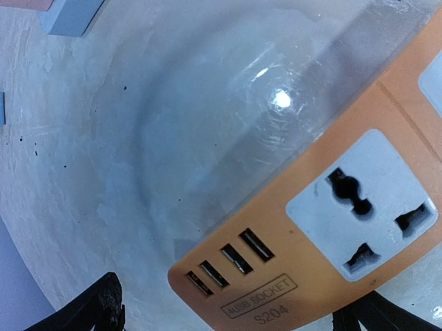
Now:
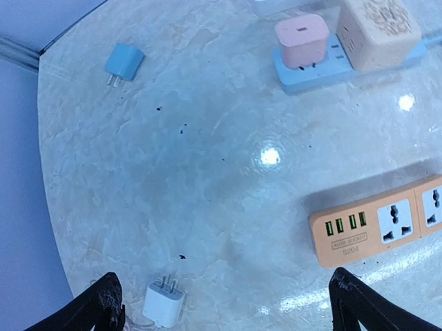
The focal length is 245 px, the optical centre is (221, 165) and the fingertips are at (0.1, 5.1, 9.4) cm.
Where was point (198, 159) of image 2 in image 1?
[53, 176]
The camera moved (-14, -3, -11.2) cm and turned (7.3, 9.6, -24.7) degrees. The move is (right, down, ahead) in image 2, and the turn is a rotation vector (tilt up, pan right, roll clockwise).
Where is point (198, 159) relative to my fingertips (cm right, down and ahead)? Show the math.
Match in image 1: (53, 176)
Lens distortion: too large to triangulate
Estimated depth ≈ 26.2 cm
Right of the camera = (x - centre x) * depth / focal length = (198 - 221) * 26.2 / 245 = -2.5 cm
Down from the camera = (y - centre y) * depth / focal length = (159 - 165) * 26.2 / 245 = -0.6 cm
From the fingertips = (right, down, depth) - fingertips = (-2.5, -0.6, 26.2) - (0.1, 5.1, 9.4) = (-2.6, -5.7, 16.8) cm
If I closed now, would that point be between the fingertips? no
